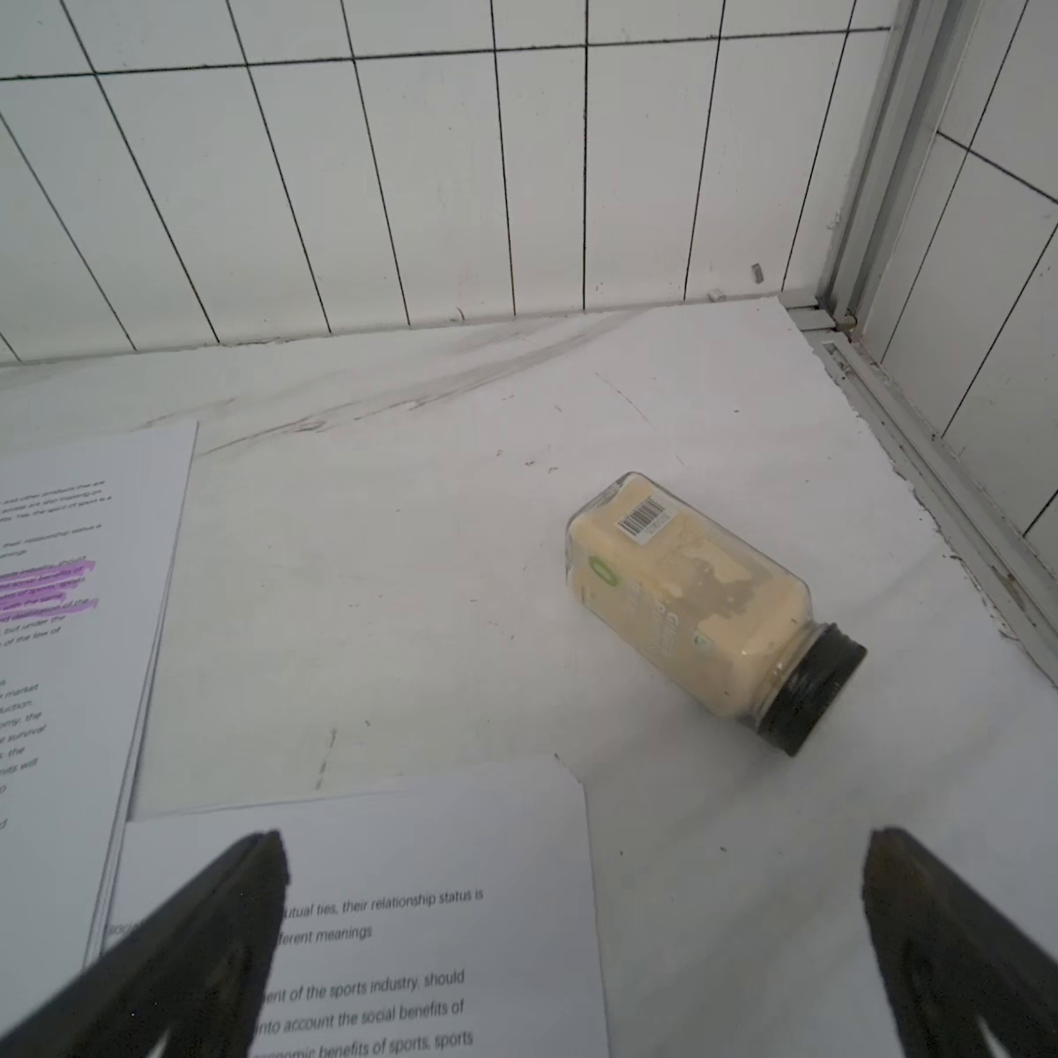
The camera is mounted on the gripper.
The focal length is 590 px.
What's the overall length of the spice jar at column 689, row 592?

approximately 10.5 centimeters

